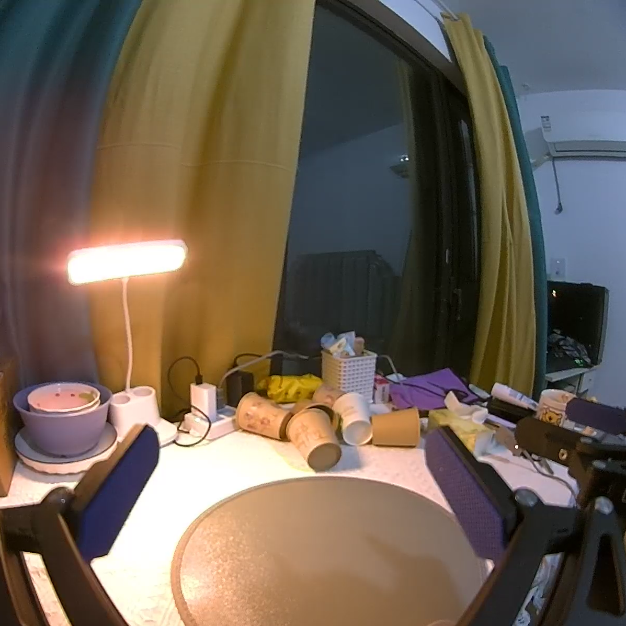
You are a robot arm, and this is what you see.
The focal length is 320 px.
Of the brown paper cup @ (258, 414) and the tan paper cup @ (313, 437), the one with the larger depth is the brown paper cup.
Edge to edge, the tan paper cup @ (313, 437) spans 5.8 cm.
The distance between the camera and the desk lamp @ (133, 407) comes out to 46.6 cm.
